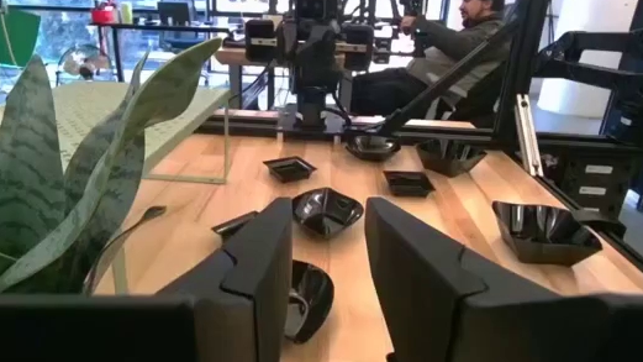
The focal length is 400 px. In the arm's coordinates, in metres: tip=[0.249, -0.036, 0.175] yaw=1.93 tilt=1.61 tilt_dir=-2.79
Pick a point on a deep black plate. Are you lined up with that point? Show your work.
Deep black plate: pixel (548, 230)
Going straight down, the gripper lands: below the image
Offset right in the image ≈ 0.279 m
Offset up in the image ≈ 0.303 m
Image right, in the arm's axes = (cos(yaw), sin(yaw)) = (cos(1.93), sin(1.93)) = (-0.352, 0.936)
Image up, in the arm's axes = (-sin(yaw), cos(yaw)) = (-0.936, -0.352)
Move = offset right × image right + offset up × image up = 0.279 × (-0.352, 0.936) + 0.303 × (-0.936, -0.352) = (-0.382, 0.154) m
Goal = tip + move = (0.249, -0.036) + (-0.382, 0.154) = (-0.133, 0.118) m
Distance to move = √((-0.382)² + 0.154²) = 0.412 m
Lined up (within 0.02 m)? 0.412 ≥ 0.02, so no
